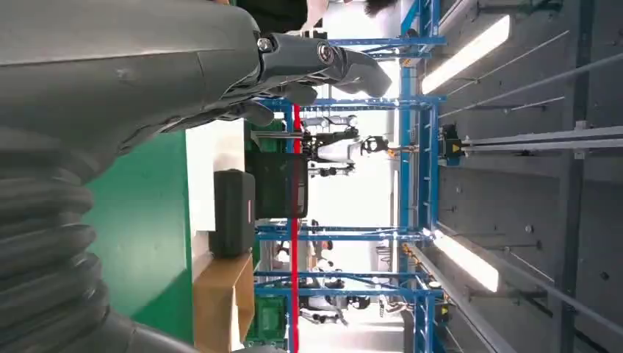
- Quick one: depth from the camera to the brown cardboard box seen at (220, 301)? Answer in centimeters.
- Roughly 83.2 centimeters.
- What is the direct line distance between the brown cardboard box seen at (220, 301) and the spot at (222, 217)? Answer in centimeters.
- Roughly 24.6 centimeters.
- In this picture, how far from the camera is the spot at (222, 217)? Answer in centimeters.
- Roughly 96.1 centimeters.
